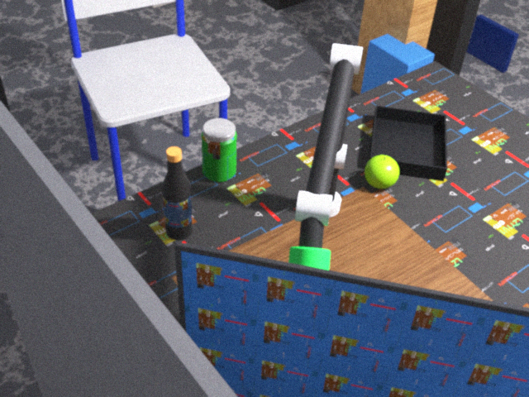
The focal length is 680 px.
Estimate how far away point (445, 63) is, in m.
2.972
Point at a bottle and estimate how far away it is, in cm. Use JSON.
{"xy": [177, 198], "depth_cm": 142.0}
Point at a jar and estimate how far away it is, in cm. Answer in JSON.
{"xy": [219, 150], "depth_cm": 157.7}
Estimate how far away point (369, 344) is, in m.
0.937
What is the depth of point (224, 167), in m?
1.617
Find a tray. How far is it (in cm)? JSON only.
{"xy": [411, 141], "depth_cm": 179.4}
